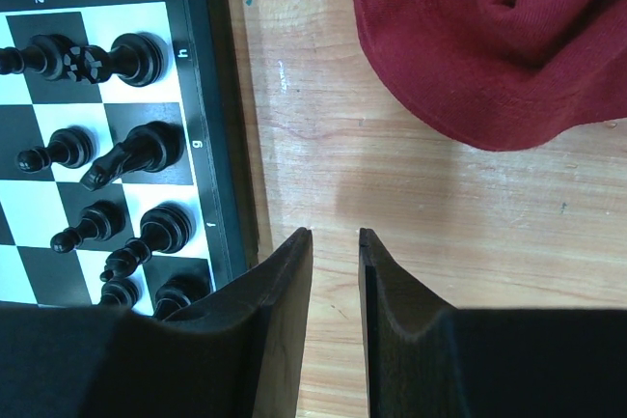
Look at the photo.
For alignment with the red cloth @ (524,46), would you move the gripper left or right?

Right

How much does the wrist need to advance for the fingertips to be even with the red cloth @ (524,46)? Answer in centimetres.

1.1 centimetres

